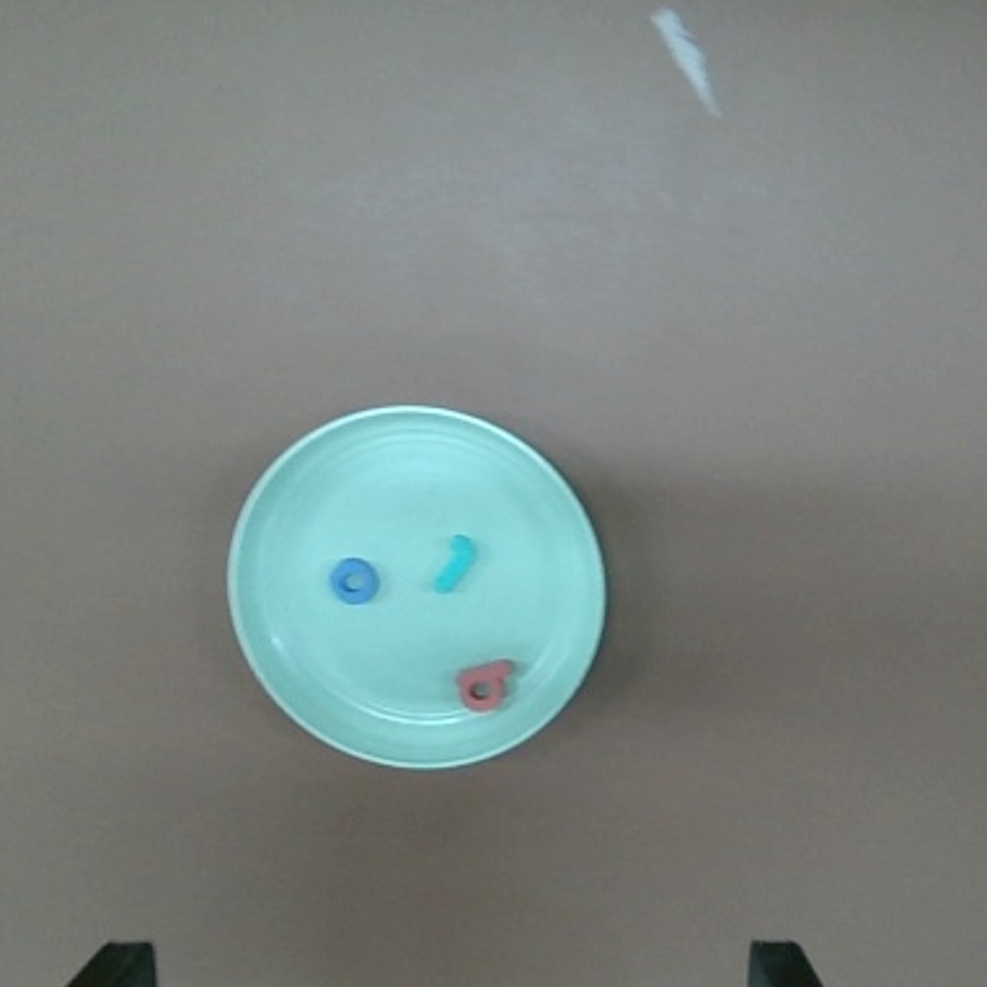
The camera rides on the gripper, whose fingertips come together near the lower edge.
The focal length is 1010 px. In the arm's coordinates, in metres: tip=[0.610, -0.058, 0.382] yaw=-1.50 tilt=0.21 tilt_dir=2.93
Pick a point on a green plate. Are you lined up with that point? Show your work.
Green plate: pixel (332, 678)
Going straight down, the gripper lands at: (540, 499)
Offset right in the picture: about -0.118 m
Offset up in the picture: about -0.099 m
Picture right, in the arm's axes = (cos(yaw), sin(yaw)) = (cos(-1.50), sin(-1.50)) = (0.071, -0.997)
Picture up, in the arm's axes = (-sin(yaw), cos(yaw)) = (0.997, 0.071)
Move = offset right * picture right + offset up * picture up = -0.118 * (0.071, -0.997) + (-0.099) * (0.997, 0.071) = (-0.107, 0.111) m
Goal = tip + move = (0.610, -0.058) + (-0.107, 0.111) = (0.503, 0.053) m
Length of the move = sqrt((-0.107)^2 + 0.111^2) = 0.154 m
Lined up (within 0.02 m)? 0.154 >= 0.02, so no
